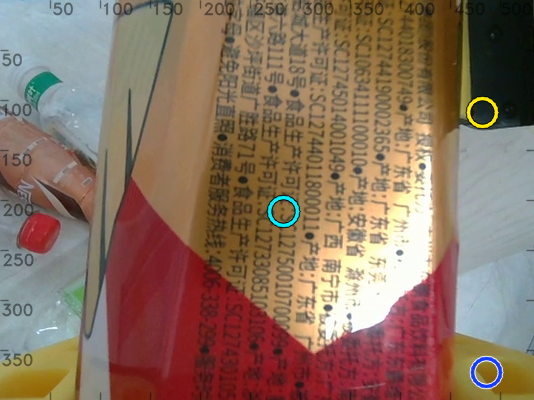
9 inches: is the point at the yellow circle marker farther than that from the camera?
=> no
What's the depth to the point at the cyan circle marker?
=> 2.2 inches
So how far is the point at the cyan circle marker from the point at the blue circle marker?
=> 1.8 inches
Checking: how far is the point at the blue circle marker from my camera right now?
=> 2.6 inches
